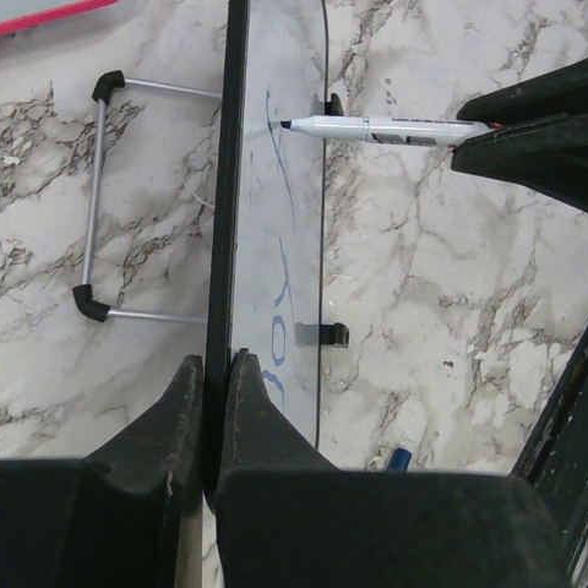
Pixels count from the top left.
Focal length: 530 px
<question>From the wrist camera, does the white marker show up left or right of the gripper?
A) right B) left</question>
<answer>A</answer>
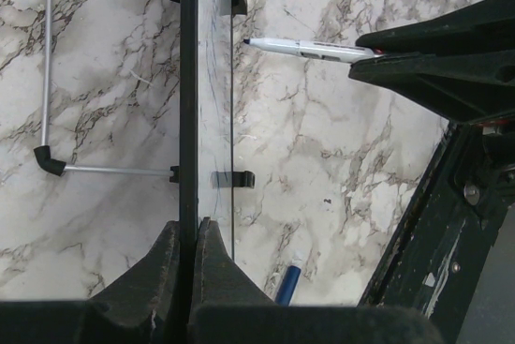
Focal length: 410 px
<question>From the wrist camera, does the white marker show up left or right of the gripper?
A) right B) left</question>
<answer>A</answer>
